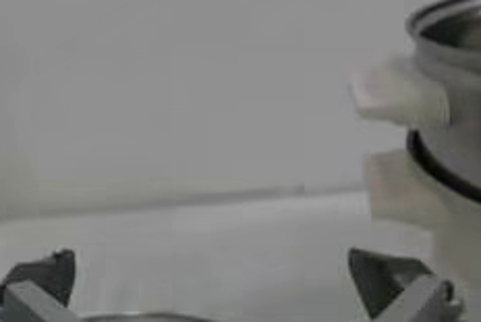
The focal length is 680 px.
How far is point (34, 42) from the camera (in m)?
0.71
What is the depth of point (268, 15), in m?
0.68
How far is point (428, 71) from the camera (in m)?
0.34
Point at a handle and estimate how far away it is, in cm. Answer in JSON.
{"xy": [401, 96], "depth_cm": 34.5}
